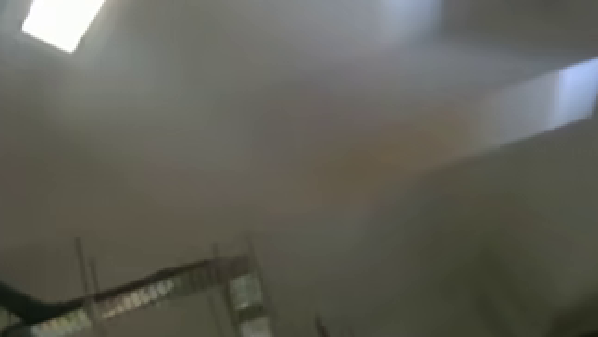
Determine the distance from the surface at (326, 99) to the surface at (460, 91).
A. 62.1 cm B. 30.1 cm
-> A
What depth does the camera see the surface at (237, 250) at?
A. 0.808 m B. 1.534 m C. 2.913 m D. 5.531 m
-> C
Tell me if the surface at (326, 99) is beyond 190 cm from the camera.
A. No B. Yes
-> B
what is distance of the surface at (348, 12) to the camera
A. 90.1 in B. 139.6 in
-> A
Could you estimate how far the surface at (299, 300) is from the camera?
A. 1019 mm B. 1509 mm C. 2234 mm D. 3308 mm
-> D
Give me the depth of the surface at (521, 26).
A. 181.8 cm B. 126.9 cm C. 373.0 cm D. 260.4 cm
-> D
